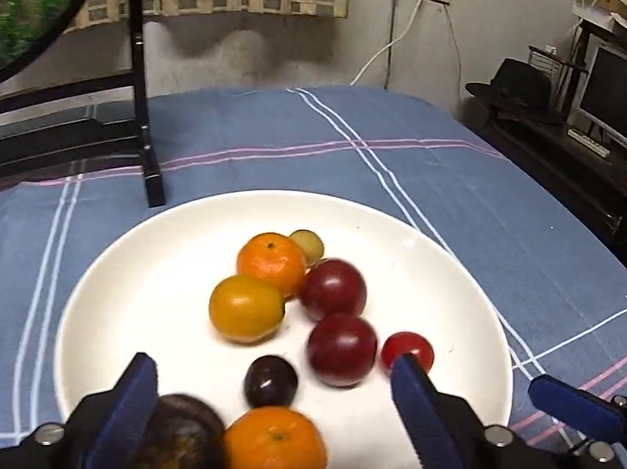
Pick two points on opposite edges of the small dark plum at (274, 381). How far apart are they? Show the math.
Actual size ≈ 2.6 cm
Endpoints: (243, 381), (298, 381)
Size in pixels = 298 - 243 = 55 px
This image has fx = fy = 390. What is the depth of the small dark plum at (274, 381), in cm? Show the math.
Distance from the camera = focal length · actual size / size in pixels = 390 · 2.6 / 55 = 18.4 cm
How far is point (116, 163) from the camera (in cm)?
39.1
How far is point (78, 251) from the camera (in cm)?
28.5
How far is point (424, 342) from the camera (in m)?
0.195
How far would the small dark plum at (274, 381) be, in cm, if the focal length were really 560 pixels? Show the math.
Distance from the camera = focal length · actual size / size in pixels = 560 · 2.6 / 55 = 26.5 cm
